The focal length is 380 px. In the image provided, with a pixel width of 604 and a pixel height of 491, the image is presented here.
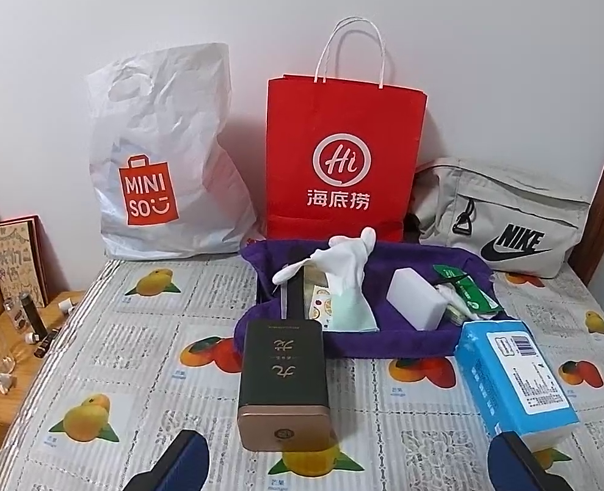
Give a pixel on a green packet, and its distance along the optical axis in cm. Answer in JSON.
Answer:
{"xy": [468, 292], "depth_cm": 47.5}

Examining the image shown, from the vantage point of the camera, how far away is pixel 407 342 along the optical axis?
1.332ft

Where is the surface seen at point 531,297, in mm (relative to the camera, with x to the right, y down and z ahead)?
(389, 72, 552)

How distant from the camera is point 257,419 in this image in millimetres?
285

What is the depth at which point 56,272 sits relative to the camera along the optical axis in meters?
0.786

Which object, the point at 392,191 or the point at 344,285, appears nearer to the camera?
the point at 344,285

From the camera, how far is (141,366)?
1.293 feet

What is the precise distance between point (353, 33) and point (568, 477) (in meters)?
0.703

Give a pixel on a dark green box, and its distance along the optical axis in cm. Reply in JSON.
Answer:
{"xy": [284, 381], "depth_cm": 31.2}

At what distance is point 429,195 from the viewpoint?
61.5 centimetres

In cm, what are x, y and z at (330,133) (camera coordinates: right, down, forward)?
(3.7, -16.6, 53.6)

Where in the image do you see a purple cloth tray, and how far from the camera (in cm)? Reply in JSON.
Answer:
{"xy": [355, 344], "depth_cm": 40.4}

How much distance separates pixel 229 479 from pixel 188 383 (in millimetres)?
125

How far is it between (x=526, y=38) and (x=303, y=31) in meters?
0.401

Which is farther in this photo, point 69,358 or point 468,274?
point 468,274

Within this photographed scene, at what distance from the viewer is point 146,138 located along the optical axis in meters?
0.459

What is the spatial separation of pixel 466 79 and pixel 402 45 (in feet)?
0.429

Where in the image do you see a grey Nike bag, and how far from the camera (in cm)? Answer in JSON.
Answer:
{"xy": [501, 225], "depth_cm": 56.6}

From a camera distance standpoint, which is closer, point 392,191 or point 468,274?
point 468,274

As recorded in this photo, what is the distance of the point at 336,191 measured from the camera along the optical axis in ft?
1.900

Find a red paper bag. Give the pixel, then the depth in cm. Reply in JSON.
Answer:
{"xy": [342, 158], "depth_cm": 55.4}

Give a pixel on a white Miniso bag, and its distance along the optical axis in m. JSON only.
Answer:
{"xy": [159, 164], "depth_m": 0.473}

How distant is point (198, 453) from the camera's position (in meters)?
0.096
